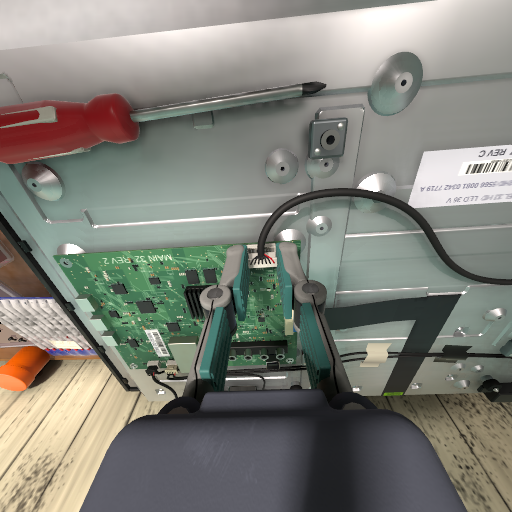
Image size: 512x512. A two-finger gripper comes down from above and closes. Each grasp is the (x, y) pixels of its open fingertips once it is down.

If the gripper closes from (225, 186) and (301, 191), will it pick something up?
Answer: No

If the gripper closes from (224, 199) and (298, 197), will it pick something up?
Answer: No

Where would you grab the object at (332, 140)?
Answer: [[288, 151], [361, 146]]

